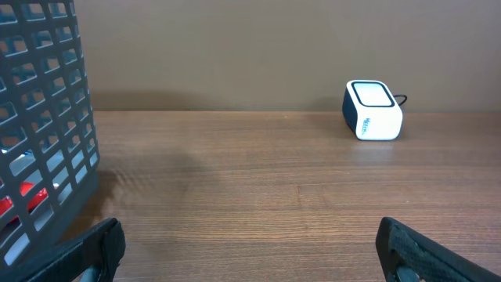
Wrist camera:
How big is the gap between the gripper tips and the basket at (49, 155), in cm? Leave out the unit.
28.3
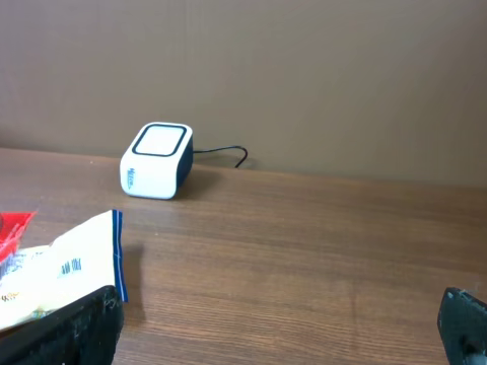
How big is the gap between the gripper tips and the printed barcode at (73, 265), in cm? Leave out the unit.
28.8
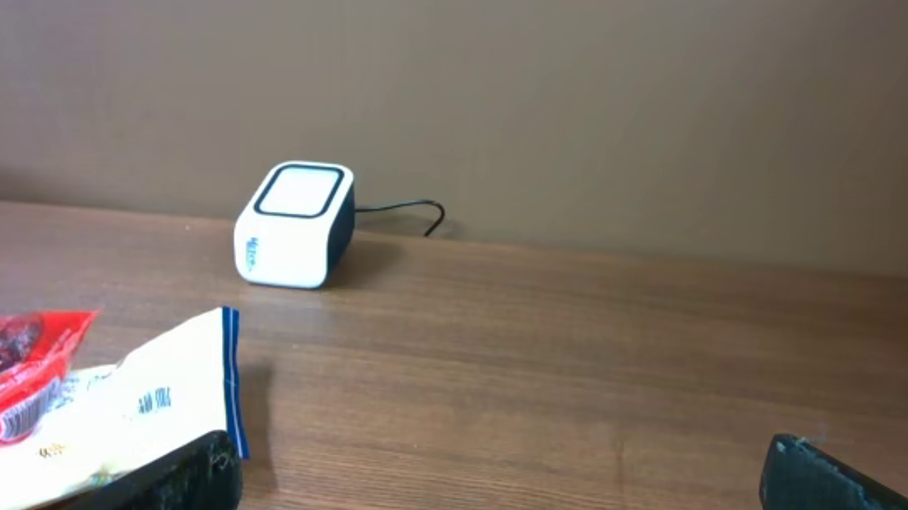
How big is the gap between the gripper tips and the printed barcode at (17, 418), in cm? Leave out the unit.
31.2
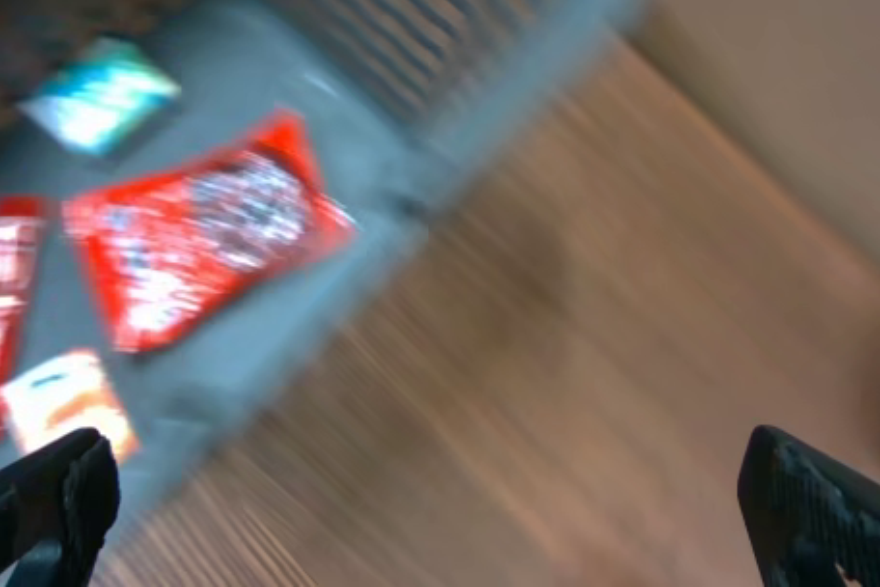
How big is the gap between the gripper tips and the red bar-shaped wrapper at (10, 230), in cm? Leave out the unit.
41.1
